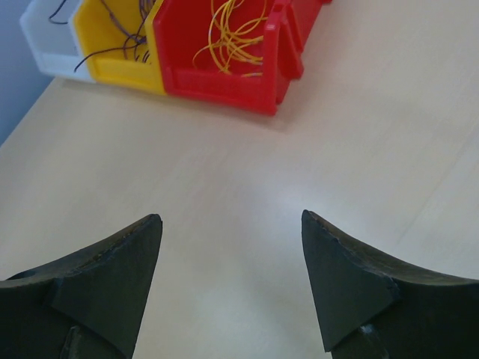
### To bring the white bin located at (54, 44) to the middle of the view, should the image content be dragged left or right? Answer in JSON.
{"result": "right"}

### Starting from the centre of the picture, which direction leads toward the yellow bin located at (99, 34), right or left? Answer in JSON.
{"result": "left"}

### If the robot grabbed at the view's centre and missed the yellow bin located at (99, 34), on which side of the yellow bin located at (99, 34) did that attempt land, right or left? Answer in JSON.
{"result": "right"}

